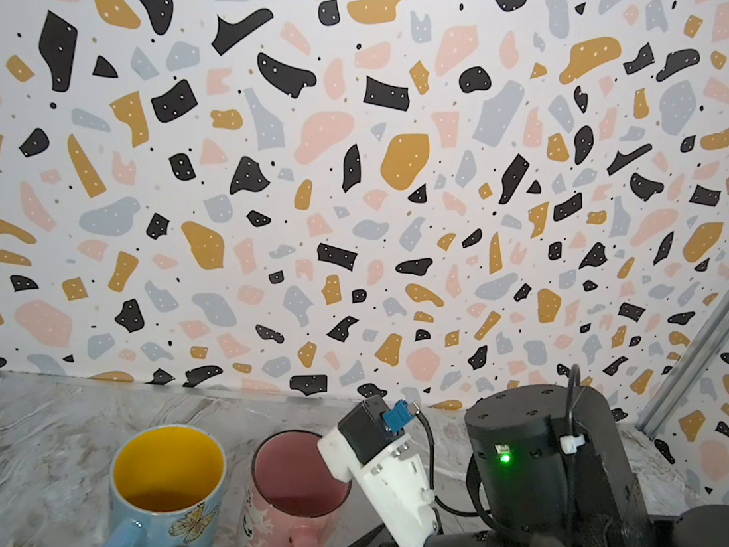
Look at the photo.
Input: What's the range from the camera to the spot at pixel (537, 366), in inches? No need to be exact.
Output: Roughly 29 inches.
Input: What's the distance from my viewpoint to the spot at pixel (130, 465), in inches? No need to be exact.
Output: Roughly 14 inches.
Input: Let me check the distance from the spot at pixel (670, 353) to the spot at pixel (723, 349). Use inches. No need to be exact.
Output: Roughly 3 inches.
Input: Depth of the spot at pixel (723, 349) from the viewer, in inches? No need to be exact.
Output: Roughly 30 inches.
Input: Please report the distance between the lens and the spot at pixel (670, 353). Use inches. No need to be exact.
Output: Roughly 31 inches.
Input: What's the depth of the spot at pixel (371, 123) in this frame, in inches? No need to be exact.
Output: Roughly 20 inches.
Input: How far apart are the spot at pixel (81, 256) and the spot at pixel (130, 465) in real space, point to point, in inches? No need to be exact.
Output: Roughly 10 inches.
